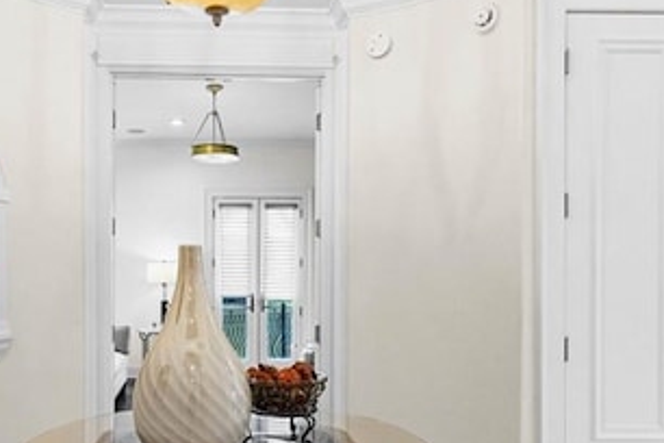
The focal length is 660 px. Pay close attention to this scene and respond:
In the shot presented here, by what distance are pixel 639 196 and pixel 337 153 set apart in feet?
4.53

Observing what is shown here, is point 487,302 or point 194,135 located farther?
point 194,135

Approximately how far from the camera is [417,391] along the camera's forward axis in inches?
129

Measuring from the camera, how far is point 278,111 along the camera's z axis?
6426mm

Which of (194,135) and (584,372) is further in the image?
(194,135)

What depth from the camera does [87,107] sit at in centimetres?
329

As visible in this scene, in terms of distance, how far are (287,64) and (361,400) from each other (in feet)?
5.99

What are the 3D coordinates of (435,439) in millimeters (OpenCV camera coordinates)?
(482, 1060, 3232)

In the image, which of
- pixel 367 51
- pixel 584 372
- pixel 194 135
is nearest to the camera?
pixel 584 372

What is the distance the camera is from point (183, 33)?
3559 mm

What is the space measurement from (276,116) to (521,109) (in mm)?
3823

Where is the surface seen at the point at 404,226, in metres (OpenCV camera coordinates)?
(0.34, 0.04, 3.40)

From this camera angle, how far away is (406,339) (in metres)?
3.35

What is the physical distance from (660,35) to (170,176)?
5.50m

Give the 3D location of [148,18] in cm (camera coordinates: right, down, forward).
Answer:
(-99, -108, 349)

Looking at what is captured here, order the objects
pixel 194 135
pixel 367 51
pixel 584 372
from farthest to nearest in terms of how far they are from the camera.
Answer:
pixel 194 135 > pixel 367 51 > pixel 584 372

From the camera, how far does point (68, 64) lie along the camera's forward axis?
322cm

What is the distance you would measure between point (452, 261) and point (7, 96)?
2.24m

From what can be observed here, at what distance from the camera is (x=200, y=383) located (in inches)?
62.1

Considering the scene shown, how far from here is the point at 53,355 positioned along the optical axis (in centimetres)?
306

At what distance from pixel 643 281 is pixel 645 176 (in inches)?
17.4

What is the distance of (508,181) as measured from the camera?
3097 mm
